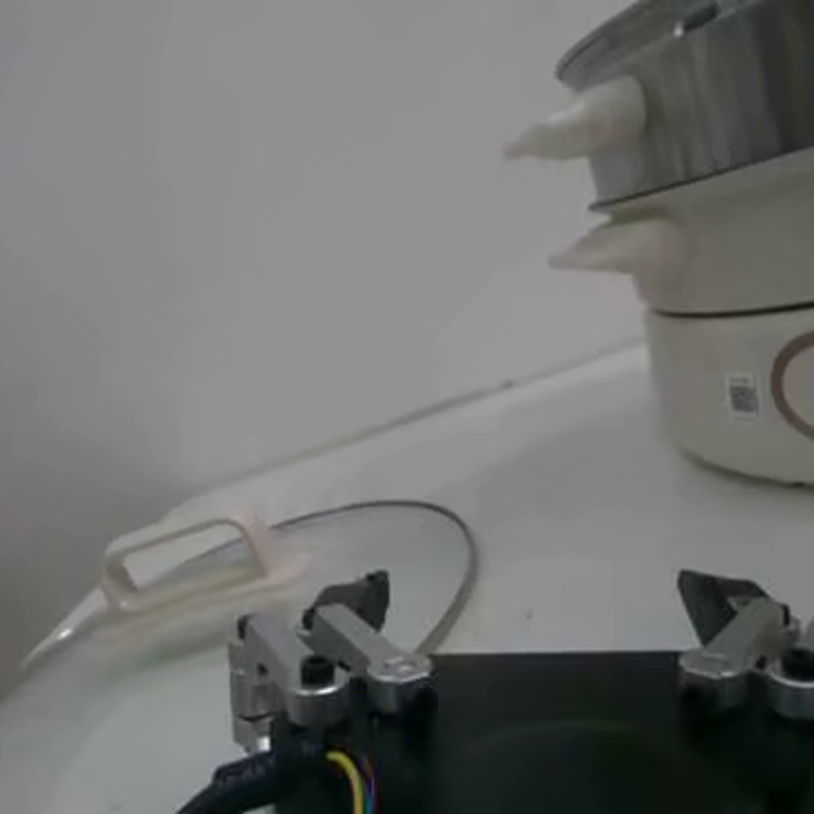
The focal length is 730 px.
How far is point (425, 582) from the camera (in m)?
0.377
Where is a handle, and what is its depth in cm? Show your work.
Location: (277, 562)
Edges: (191, 513), (205, 592)
Apparent size = sqrt((205 - 191)**2 + (592 - 513)**2) = 80 px
True size ~ 4.3 cm
Depth = focal length * true size / apparent size = 730 * 4.3 / 80 = 39.2 cm
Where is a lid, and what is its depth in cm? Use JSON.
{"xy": [105, 739], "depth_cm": 33.1}
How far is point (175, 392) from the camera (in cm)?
69.4
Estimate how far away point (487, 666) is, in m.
0.169
